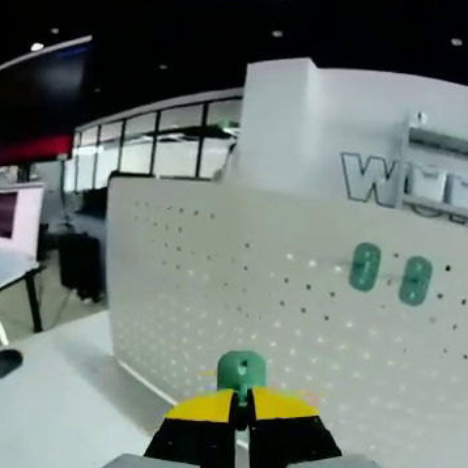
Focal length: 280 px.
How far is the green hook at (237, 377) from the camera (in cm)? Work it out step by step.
True span: about 2.4 cm
Endpoints: (217, 377), (266, 377)
Span in pixels = 266 - 217 = 49 px
Depth = focal length * true span / span in pixels = 280 * 2.4 / 49 = 13.7 cm
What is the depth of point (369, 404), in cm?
25.0
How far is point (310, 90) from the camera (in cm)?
232.3
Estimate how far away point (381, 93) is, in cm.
210.3
